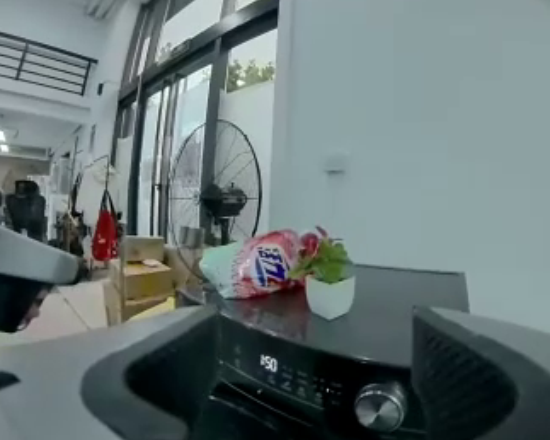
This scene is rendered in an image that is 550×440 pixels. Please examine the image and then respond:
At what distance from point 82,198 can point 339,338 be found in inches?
140.11

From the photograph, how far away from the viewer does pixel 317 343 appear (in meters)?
0.356

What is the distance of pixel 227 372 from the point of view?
1.493 feet

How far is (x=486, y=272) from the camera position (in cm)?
77.9

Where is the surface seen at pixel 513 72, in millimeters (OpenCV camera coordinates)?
(907, -548, 637)

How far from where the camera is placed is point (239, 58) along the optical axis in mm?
2009

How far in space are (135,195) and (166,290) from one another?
2.079 metres

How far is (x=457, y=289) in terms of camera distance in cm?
50.1

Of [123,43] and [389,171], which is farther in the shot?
[123,43]

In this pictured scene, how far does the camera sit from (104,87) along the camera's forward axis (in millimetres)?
3394

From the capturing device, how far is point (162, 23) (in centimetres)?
293.3

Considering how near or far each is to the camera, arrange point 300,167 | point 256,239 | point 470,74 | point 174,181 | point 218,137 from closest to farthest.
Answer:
1. point 256,239
2. point 470,74
3. point 300,167
4. point 218,137
5. point 174,181

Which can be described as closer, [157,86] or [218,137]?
[218,137]

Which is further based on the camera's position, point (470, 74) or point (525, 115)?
point (470, 74)

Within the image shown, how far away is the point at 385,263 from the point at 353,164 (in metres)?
0.459

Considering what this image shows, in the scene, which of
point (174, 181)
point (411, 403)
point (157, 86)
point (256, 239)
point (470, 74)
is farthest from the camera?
point (157, 86)

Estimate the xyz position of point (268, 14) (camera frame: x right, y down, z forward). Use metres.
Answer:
(-0.100, -1.643, 1.704)

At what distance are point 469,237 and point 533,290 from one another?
327mm

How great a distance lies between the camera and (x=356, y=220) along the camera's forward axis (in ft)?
3.619

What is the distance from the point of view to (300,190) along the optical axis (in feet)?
4.190

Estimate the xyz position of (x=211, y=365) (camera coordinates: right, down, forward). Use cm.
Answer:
(-2.3, 5.2, 8.7)

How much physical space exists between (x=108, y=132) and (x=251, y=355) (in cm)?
434.3

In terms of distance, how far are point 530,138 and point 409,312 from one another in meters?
0.845
